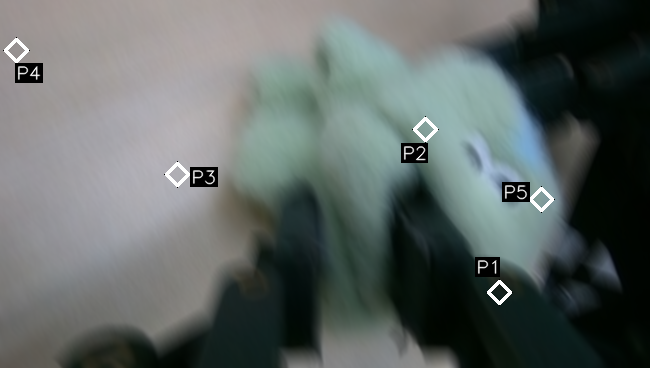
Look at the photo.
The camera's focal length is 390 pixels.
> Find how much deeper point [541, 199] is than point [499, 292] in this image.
1.4 inches
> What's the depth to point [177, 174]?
4.2 inches
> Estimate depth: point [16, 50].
3.9 inches
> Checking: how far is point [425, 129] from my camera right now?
3.9 inches
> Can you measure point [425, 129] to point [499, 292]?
1.9 inches
